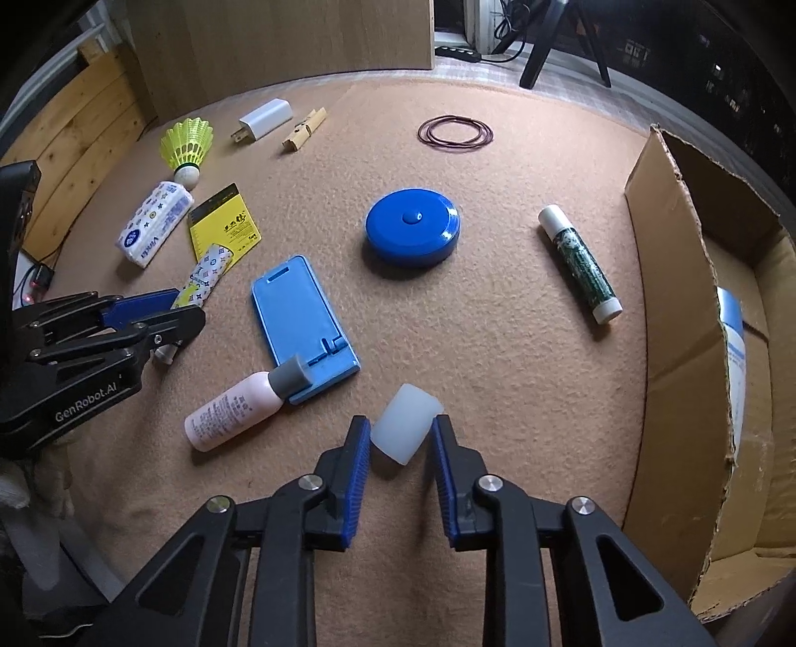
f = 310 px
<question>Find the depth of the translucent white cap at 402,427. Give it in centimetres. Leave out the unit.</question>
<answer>11.5</answer>
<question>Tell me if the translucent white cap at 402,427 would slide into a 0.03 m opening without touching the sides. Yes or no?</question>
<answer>yes</answer>
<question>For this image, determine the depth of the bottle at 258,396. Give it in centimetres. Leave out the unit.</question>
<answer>12.2</answer>
